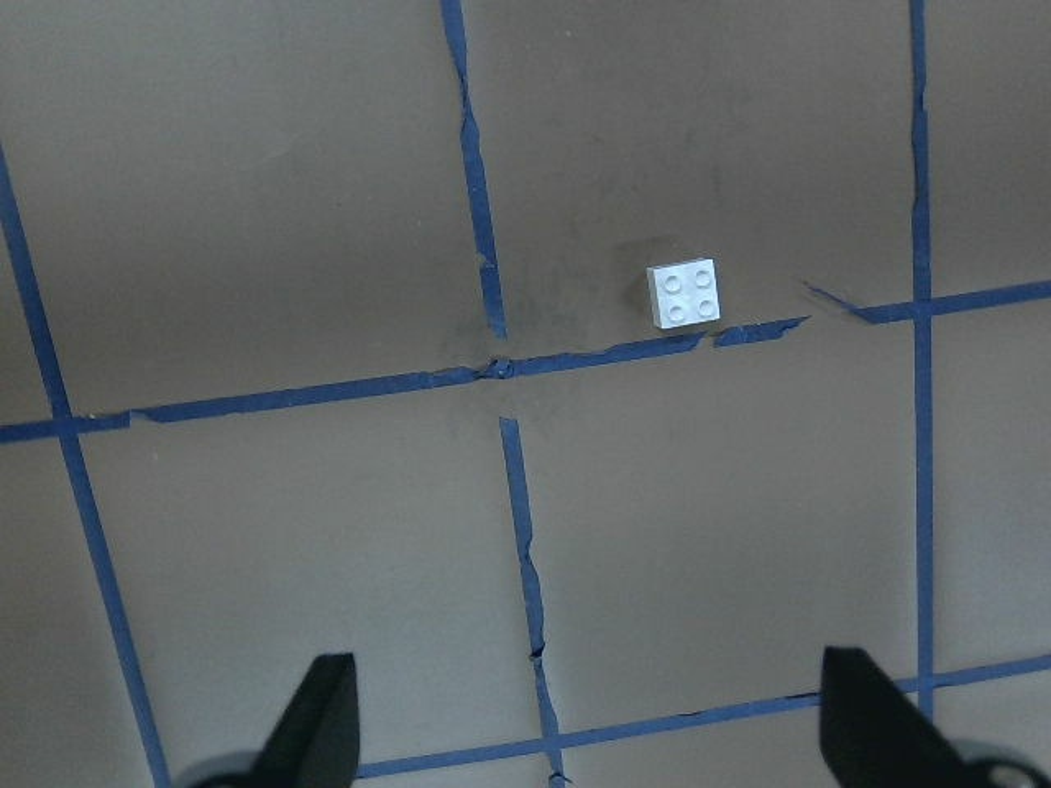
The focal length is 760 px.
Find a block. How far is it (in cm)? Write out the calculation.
Location: (683, 294)
Endpoints: (650, 298), (717, 289)
Span in pixels = √((717 − 650)² + (298 − 289)²) = 68 px
Real span ≈ 3.5 cm
Distance = focal length × real span / span in pixels = 760 × 3.5 / 68 = 39.1 cm
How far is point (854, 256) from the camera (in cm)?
42.0
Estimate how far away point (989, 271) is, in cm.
42.6
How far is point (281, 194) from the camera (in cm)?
39.5
